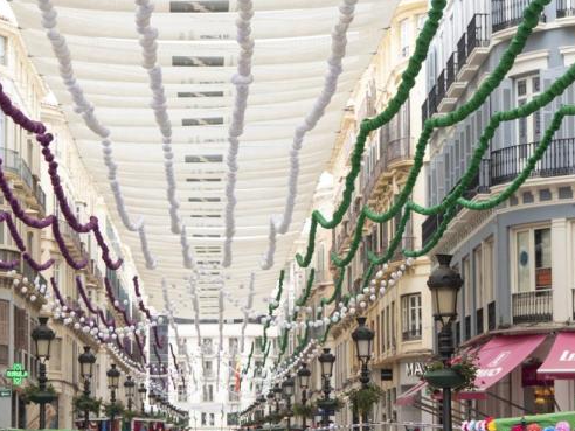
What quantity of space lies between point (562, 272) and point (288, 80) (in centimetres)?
1659

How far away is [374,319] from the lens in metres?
76.3

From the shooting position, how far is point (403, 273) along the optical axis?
6395 centimetres

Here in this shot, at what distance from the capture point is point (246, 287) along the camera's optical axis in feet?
244

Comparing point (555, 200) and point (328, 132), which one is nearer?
point (328, 132)

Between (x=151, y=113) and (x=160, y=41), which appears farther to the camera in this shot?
(x=151, y=113)

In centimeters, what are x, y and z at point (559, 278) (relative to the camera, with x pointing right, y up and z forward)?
(616, -143, 4188)

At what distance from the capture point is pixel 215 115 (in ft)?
99.3

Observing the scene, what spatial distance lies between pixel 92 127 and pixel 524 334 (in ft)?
62.2

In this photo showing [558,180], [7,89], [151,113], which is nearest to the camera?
[151,113]

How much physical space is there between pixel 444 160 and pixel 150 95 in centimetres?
2631

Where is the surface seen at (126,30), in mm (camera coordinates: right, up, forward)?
(-2104, 2420, 23893)

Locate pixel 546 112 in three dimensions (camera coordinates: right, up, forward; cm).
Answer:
(606, 241, 4331)

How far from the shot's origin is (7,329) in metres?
64.5

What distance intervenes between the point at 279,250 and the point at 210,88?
1261 inches

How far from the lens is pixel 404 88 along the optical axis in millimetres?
18794

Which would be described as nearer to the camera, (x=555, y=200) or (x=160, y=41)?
(x=160, y=41)

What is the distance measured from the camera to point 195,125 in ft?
103

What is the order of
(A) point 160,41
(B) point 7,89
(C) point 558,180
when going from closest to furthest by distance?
1. (A) point 160,41
2. (C) point 558,180
3. (B) point 7,89

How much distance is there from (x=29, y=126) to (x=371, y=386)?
24858 mm

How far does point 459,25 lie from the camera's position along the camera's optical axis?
50.8 meters

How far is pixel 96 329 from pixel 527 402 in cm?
1796

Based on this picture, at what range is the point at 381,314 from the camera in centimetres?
7254
